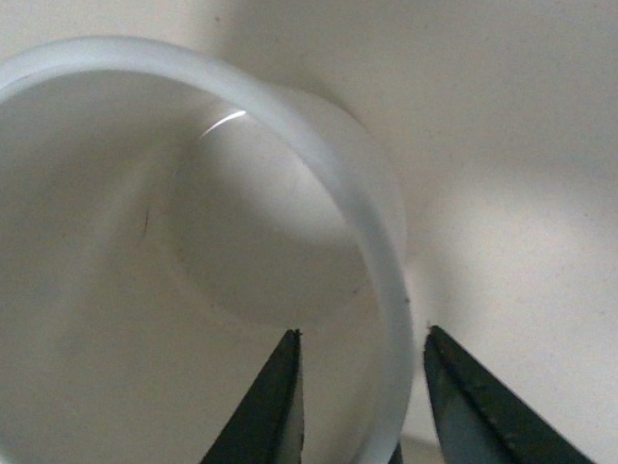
**Is the point at [204, 296] less than 12 cm from the camera? True or false?**
false

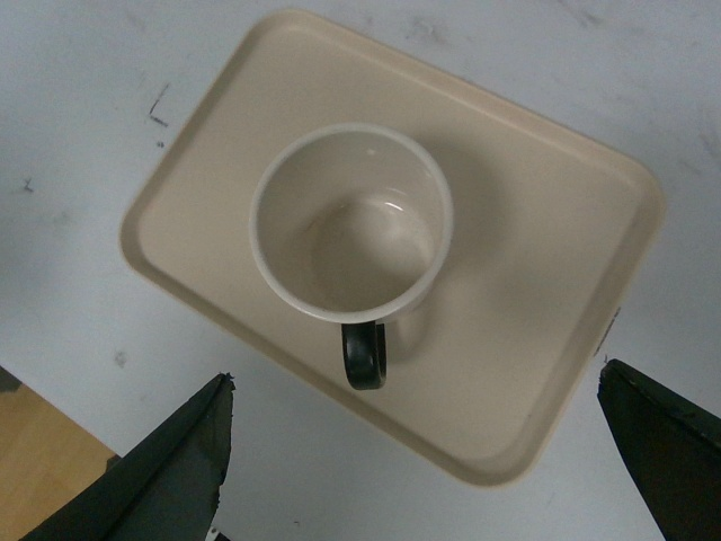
**Is the point at [611, 427] less than 5 cm from the camera? True or false?**
false

